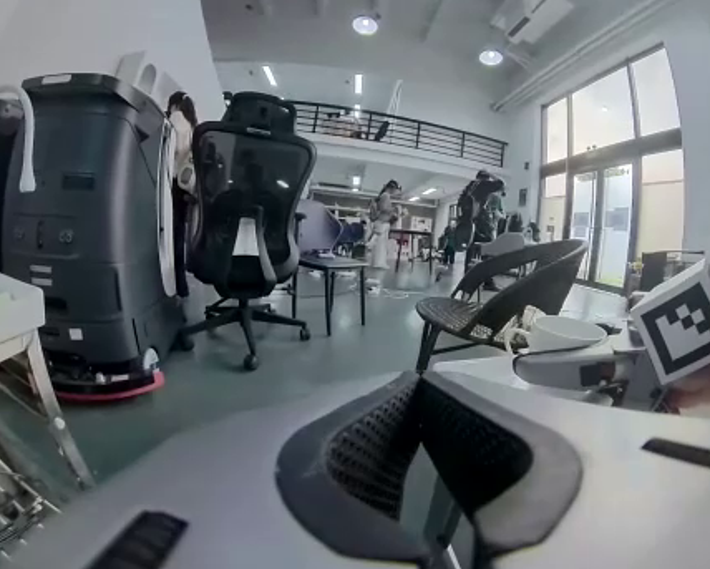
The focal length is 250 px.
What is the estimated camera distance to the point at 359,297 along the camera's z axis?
2.354 m

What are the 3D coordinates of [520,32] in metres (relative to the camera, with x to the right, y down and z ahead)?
(2.772, -4.676, 2.592)

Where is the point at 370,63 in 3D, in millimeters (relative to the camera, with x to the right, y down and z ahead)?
(108, -5349, 4836)

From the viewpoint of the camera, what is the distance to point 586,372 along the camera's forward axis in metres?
0.150

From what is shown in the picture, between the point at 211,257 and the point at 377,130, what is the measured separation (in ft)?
19.906

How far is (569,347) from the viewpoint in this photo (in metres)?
0.178

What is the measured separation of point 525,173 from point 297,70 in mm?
6446

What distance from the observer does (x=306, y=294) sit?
7.626 feet

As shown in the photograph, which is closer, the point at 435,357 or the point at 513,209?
the point at 435,357

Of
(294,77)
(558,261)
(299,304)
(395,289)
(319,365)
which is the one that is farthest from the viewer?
(294,77)

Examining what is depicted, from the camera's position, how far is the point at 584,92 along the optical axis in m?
2.867

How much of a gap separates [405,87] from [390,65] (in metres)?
0.665

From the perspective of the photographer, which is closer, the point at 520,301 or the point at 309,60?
the point at 520,301

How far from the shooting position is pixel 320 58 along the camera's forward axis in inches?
190.06

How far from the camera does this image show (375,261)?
455.4cm

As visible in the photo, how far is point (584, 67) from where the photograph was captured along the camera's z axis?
2.460 metres

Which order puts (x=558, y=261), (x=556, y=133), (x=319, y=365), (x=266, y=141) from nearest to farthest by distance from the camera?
(x=558, y=261) → (x=266, y=141) → (x=319, y=365) → (x=556, y=133)

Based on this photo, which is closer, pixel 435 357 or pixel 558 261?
pixel 558 261

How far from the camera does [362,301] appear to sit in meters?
1.681

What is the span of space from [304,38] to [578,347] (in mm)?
7535

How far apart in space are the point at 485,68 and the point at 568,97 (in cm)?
240.9

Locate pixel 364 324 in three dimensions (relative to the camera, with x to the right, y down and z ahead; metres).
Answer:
(0.057, 0.266, 1.691)

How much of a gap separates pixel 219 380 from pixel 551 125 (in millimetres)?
7157
